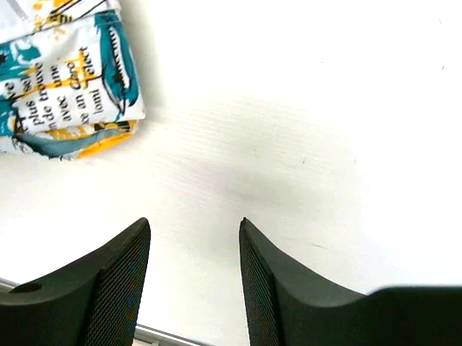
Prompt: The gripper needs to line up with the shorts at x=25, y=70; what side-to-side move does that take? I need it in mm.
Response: left 90 millimetres

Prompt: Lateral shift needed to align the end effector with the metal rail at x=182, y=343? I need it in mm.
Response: left 21 millimetres

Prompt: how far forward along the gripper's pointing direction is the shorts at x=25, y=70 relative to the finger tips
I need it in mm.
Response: 78 millimetres

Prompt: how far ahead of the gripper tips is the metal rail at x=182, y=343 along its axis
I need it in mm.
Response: 21 millimetres

